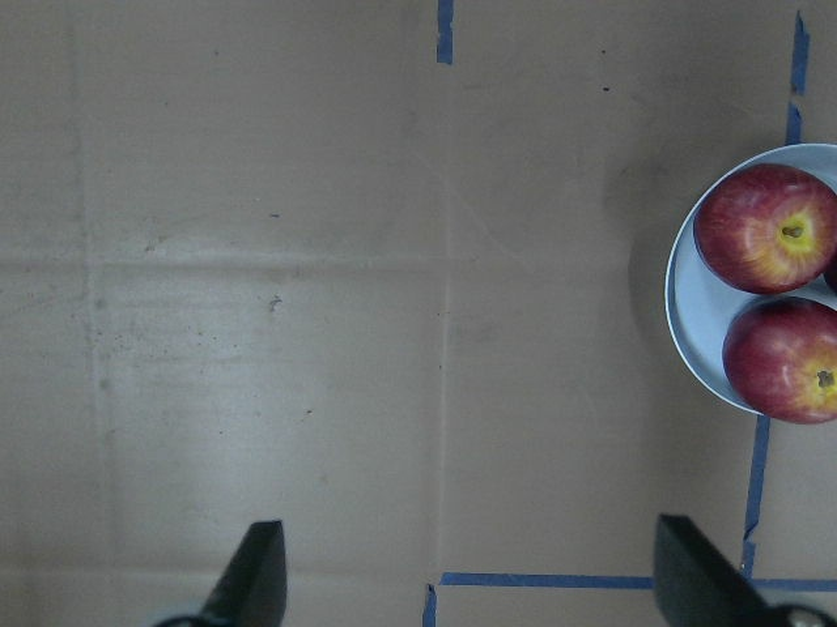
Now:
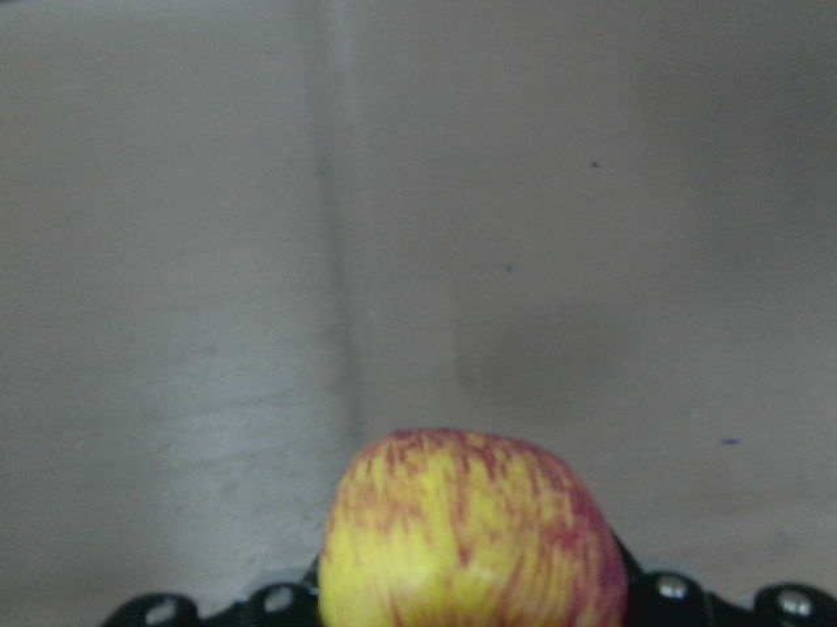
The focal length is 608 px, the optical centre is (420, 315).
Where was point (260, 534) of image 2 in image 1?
[23, 227]
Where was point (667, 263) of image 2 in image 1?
[247, 112]
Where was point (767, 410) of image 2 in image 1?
[291, 199]
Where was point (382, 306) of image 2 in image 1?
[95, 112]
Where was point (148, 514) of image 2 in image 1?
out of view
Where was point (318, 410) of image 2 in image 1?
[57, 164]
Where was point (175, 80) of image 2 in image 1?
out of view
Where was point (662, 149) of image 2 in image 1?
[250, 49]
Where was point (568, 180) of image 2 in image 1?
[199, 58]
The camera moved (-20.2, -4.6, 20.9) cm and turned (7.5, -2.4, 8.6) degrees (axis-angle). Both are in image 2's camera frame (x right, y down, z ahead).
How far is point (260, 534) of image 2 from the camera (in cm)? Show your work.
Same point in image 1: (23, 227)
Lens distortion: small
With the camera's turn undone = (23, 227) rotated by (-7.5, 2.4, -8.6) degrees = (57, 365)
Disparity in x = 57 − 260 = -203 px
Pixels from centre = 57 − 420 = -363 px
Depth = (focal length × move right − pixels from centre × move ahead) ÷ disparity = (608 × (-20.2) − (-363) × 20.9) ÷ (-203) = (-12281.6 − (-7586.7)) ÷ (-203) = -4694.9 ÷ (-203) = 23.1 cm
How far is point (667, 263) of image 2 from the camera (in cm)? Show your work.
Same point in image 1: (247, 112)
Lens distortion: small
With the camera's turn undone = (247, 112) rotated by (-7.5, 2.4, -8.6) degrees = (258, 223)
Disparity in x = 258 − 667 = -409 px
Pixels from centre = 258 − 420 = -162 px
Depth = (focal length × move right − pixels from centre × move ahead) ÷ disparity = (608 × (-20.2) − (-162) × 20.9) ÷ (-409) = (-12281.6 − (-3385.8)) ÷ (-409) = -8895.8 ÷ (-409) = 21.8 cm
